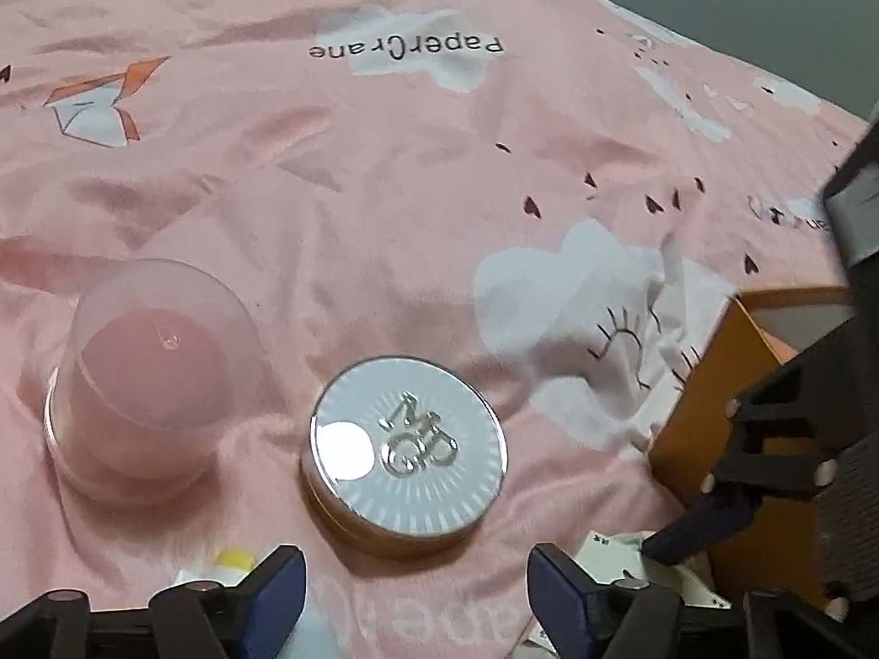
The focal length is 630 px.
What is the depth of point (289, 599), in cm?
12.2
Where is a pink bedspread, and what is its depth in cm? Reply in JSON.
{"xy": [457, 159], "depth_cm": 31.9}
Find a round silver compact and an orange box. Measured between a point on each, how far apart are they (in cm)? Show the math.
Round silver compact: pixel (405, 452), depth ≈ 22.3 cm
Orange box: pixel (780, 315), depth ≈ 23.8 cm
Offset in the image plane ≈ 17.1 cm
Depth offset = 23.8 - 22.3 = 1.5 cm
Straight-line distance = √(offset in the image plane² + depth offset²) = √(17.1² + 1.5²) = 17.2 cm
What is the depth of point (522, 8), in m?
0.527
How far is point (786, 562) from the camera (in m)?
0.210
